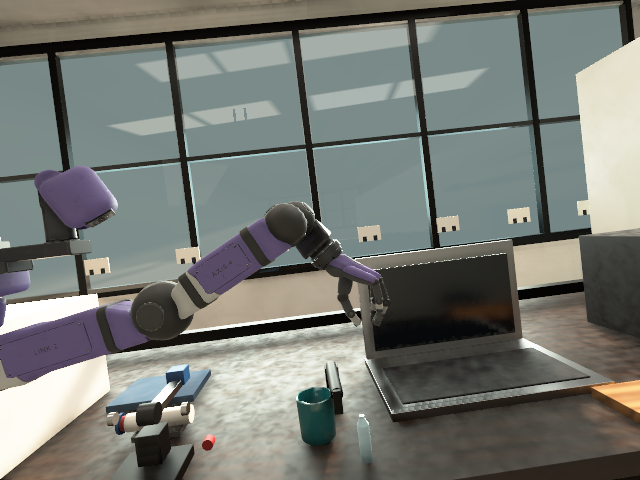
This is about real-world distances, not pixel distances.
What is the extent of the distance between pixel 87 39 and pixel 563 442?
360.7 centimetres

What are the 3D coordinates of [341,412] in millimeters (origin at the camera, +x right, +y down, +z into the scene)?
(46, 366, 728)

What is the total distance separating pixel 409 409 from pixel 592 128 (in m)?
2.26

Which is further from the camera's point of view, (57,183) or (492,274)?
(492,274)

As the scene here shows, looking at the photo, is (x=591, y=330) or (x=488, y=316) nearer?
(x=488, y=316)

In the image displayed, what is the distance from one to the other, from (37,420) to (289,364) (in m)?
0.71

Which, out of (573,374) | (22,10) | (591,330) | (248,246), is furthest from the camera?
(22,10)

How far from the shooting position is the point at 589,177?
2193mm

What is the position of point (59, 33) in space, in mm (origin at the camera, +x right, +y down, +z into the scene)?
(-2026, -1606, 2671)

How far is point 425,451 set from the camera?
693mm

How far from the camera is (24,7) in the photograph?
247.6cm

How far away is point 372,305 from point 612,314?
1.05 metres

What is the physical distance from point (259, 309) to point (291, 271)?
404 millimetres

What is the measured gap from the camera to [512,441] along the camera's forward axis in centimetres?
69.2

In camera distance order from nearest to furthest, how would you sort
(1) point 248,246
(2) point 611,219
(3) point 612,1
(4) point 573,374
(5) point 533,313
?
(1) point 248,246 < (4) point 573,374 < (5) point 533,313 < (2) point 611,219 < (3) point 612,1

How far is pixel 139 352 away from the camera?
1628mm

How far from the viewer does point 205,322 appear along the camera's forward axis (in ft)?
9.07

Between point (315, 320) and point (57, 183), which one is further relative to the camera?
point (315, 320)

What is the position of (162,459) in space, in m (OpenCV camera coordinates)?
(-0.326, 0.454, 0.710)

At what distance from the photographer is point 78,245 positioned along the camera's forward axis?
59.4 cm

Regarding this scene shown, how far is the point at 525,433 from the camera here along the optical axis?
28.01 inches

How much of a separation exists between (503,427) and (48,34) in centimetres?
373.9

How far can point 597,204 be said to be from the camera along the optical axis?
7.080 ft
